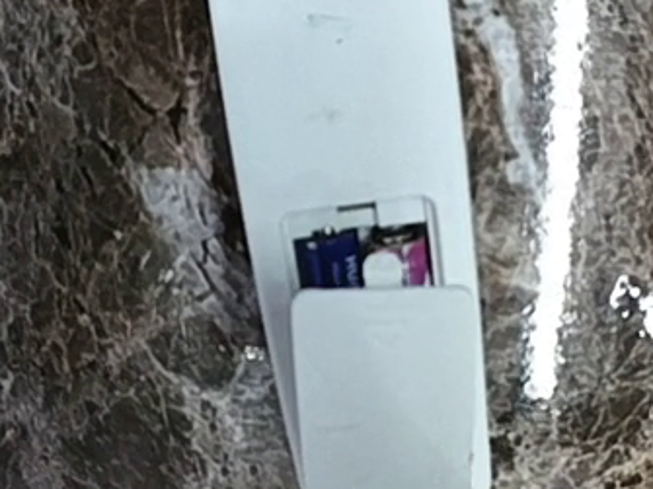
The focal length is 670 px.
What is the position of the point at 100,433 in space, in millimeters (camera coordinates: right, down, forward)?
(-51, 42, 140)

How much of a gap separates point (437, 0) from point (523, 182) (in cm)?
4.3

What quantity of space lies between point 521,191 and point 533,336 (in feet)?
0.10

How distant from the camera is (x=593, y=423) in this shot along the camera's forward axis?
0.14 meters

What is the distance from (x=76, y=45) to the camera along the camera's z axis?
115mm

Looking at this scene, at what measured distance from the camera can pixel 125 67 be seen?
0.380 ft

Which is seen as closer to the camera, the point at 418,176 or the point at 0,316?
the point at 418,176

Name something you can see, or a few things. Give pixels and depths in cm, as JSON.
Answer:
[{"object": "cover plate", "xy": [384, 445], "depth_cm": 8.9}]

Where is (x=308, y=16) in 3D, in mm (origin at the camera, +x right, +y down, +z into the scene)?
(-3, -33, 92)

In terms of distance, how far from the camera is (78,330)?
0.435 feet

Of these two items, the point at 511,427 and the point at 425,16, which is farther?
the point at 511,427

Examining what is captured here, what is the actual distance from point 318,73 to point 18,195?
0.226 feet

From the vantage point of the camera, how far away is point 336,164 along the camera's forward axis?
9.9 centimetres

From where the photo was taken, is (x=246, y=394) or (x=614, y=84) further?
(x=246, y=394)

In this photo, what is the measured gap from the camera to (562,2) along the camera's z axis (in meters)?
0.11

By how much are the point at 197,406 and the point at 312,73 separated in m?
0.08

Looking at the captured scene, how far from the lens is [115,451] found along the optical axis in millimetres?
141

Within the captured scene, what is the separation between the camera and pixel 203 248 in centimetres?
12.6
